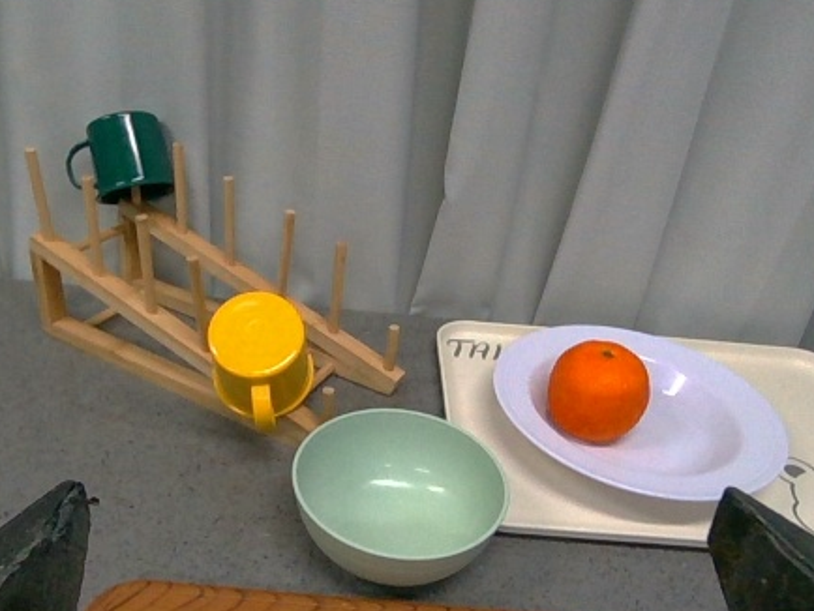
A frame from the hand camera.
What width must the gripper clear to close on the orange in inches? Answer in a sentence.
Side to side, the width of the orange is about 2.8 in.
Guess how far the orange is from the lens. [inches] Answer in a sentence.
Measured from the camera, the orange is 22.0 in away.
